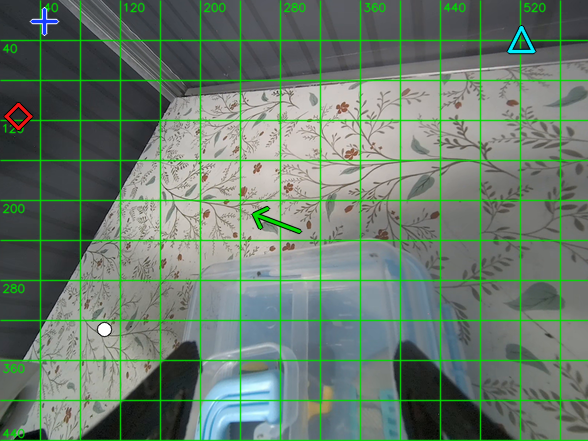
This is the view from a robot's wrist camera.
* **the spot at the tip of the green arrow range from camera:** 35 centimetres
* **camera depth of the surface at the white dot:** 42 centimetres
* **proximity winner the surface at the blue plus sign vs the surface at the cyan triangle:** the surface at the cyan triangle
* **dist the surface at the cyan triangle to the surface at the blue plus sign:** 77 centimetres
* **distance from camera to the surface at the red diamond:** 47 centimetres
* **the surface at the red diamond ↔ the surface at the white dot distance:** 42 centimetres
